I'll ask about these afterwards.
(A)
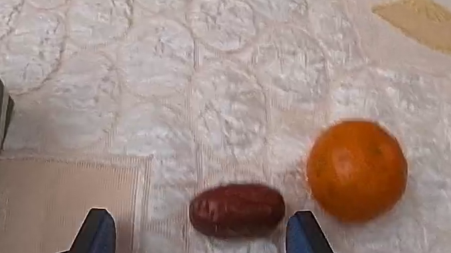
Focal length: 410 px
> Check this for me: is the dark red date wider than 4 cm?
no
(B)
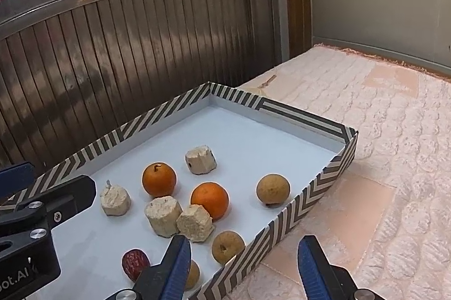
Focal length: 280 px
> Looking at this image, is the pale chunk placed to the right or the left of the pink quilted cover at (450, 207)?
left
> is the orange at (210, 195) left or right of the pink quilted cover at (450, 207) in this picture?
left
